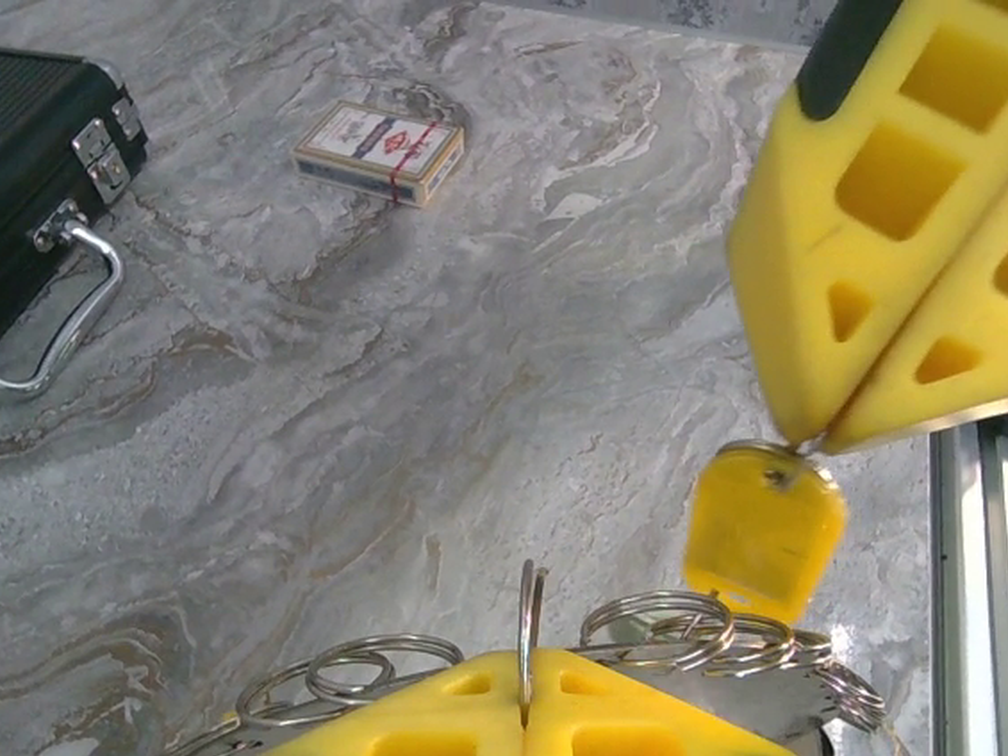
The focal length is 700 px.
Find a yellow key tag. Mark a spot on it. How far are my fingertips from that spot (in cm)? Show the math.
Where the fingertips would meet: pixel (519, 692), depth ~ 9.3 cm
Yellow key tag: pixel (760, 534), depth ~ 10.5 cm
Forward = object depth - fingertip depth = 10.5 - 9.3 = 1.2 cm
Right of the fingertips ~ 3.6 cm
Down from the fingertips ~ -1.9 cm
Total distance = sqrt(forward**2 + right**2 + down**2) = sqrt(1.2**2 + 3.6**2 + (-1.9)**2) = 4.2 cm
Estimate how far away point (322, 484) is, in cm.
30.9
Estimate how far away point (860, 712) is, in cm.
13.6
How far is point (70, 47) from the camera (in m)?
0.52
